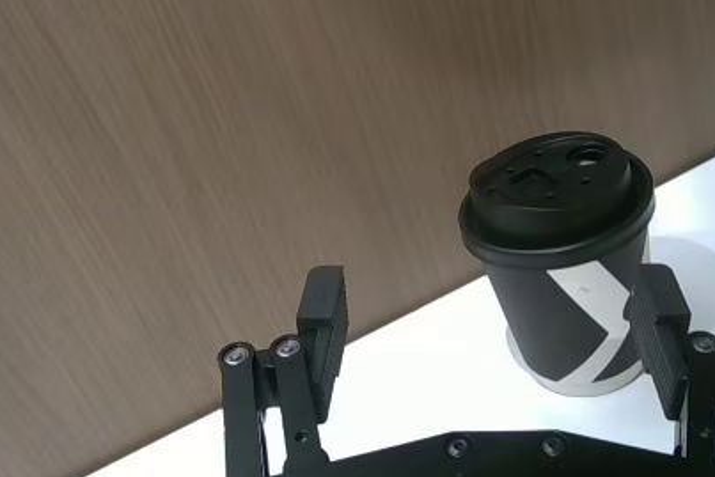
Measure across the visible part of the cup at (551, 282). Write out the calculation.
Physical span ≈ 12.2 cm
Edge pixels: (543, 385), (563, 131)
Span in pixels = √((563 - 543)² + (385 - 131)²) = 255 px
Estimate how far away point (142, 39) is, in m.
0.32
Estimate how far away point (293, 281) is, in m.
0.39
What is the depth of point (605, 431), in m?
0.31
